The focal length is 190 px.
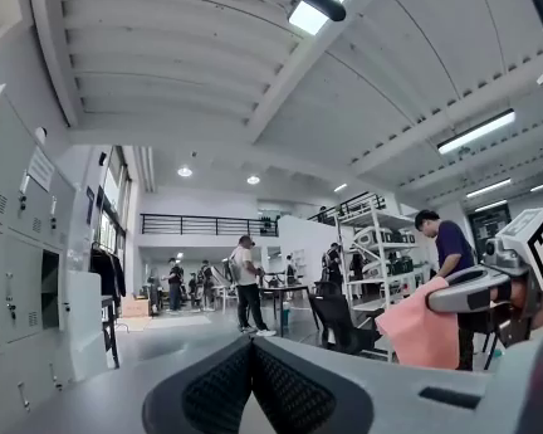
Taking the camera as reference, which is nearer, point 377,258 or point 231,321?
point 377,258

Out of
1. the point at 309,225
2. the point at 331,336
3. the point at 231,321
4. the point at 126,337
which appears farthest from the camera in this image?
the point at 309,225

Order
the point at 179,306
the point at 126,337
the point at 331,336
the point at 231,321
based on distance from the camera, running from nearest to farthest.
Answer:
1. the point at 331,336
2. the point at 126,337
3. the point at 231,321
4. the point at 179,306

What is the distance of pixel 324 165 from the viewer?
2.804 meters

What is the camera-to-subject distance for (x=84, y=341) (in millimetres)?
713

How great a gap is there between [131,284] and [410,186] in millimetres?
7435

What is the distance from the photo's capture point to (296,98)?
1.852 metres

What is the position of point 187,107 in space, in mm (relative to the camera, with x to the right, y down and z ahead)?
(-810, -1143, 1718)

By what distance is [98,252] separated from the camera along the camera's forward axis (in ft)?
6.432

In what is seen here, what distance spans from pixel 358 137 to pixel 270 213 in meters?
4.055

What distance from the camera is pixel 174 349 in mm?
1847

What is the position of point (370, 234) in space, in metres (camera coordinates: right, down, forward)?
(1.213, 0.189, 2.226)

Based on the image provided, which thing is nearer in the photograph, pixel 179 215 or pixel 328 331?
pixel 328 331

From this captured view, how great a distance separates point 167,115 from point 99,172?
1.542 m

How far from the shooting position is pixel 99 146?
6.720ft

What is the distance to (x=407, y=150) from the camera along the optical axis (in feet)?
9.128

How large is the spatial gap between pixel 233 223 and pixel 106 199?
3527 mm

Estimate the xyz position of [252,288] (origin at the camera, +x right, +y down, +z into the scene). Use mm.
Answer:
(-285, 1094, 2736)

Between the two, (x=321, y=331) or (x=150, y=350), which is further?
(x=321, y=331)

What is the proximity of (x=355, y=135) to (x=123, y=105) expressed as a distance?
8.968ft

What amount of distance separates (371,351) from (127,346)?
3178 millimetres

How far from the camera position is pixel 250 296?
269.0cm

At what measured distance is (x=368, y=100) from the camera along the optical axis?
6.163 ft
